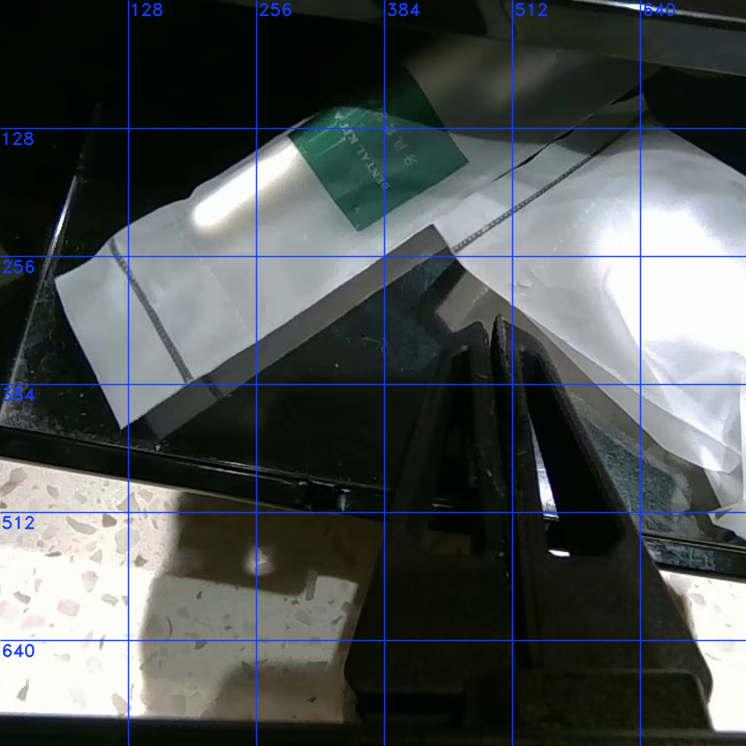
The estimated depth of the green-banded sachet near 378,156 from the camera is 138 millimetres.
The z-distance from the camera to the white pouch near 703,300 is 122 millimetres.
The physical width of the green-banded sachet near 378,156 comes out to 28 millimetres.
